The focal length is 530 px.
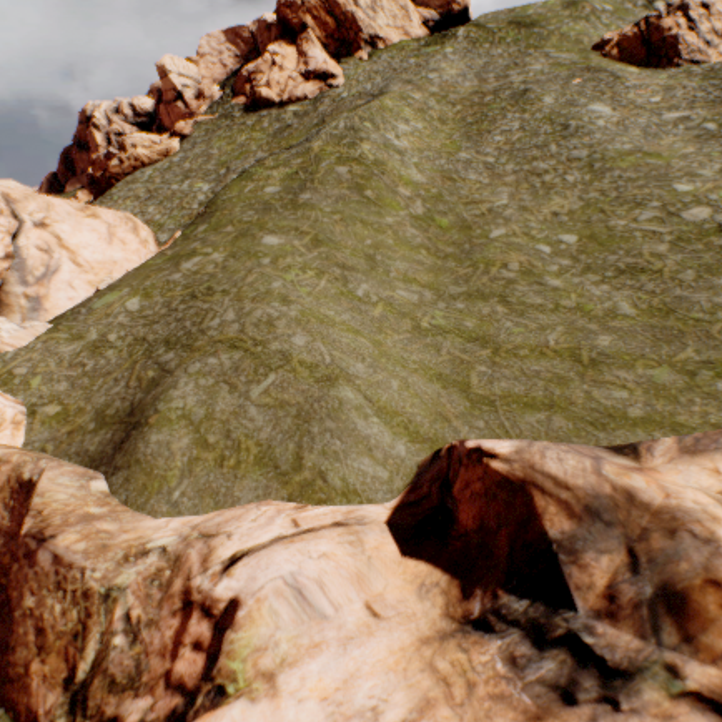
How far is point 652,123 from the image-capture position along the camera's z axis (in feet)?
119

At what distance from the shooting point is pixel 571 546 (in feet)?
31.5

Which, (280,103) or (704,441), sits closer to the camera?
(704,441)

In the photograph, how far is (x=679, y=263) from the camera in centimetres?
2245

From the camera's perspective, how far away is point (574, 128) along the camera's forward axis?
36498 millimetres

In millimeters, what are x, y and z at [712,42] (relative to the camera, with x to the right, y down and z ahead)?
(29998, -27331, 45677)

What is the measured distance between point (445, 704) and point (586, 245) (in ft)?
73.5

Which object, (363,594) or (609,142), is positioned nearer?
(363,594)

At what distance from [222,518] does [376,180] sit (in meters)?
24.3

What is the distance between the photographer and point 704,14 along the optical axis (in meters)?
46.5

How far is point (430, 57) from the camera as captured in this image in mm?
61099

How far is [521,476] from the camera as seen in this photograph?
10.6m

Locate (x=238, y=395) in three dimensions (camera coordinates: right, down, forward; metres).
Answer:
(-3.83, 1.03, 16.46)

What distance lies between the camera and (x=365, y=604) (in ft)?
34.3

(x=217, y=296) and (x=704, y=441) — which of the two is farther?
(x=217, y=296)

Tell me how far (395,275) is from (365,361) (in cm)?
789

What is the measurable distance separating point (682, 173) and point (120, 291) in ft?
97.5

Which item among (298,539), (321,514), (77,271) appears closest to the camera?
(298,539)

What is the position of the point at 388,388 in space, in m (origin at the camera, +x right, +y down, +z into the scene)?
(0.83, 0.84, 16.93)

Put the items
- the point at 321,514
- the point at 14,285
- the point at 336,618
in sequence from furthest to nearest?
the point at 14,285 → the point at 321,514 → the point at 336,618

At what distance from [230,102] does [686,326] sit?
209 ft

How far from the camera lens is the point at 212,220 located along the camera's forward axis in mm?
29857

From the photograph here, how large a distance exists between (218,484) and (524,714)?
9.09 meters
